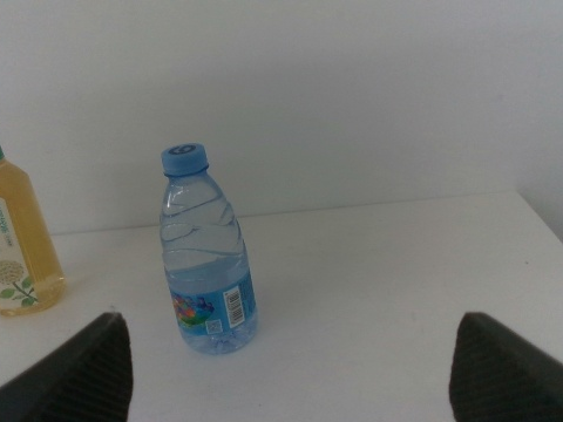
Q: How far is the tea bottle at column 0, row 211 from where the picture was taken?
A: 462 millimetres or so.
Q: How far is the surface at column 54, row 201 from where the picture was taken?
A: 678 millimetres or so.
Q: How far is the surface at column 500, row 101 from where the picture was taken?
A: 585 millimetres or so.
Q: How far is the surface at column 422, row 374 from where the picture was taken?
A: 377 millimetres or so.
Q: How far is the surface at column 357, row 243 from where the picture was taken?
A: 558 millimetres or so.
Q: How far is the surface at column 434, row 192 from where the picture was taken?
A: 638 millimetres or so.
